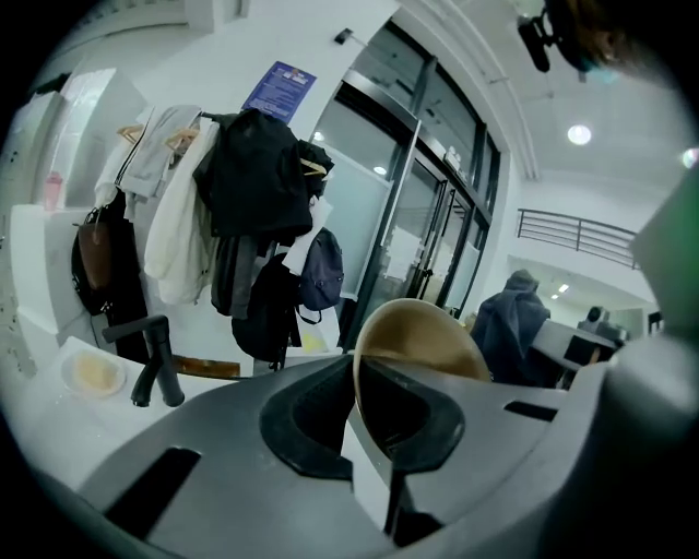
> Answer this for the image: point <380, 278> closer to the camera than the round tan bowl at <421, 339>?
No.
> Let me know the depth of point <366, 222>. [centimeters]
151.6 cm.
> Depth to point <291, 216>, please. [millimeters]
524 mm.
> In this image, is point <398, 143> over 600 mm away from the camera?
Yes.
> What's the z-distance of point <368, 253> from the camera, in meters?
1.618 m.
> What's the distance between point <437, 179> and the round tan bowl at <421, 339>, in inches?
91.1 in.
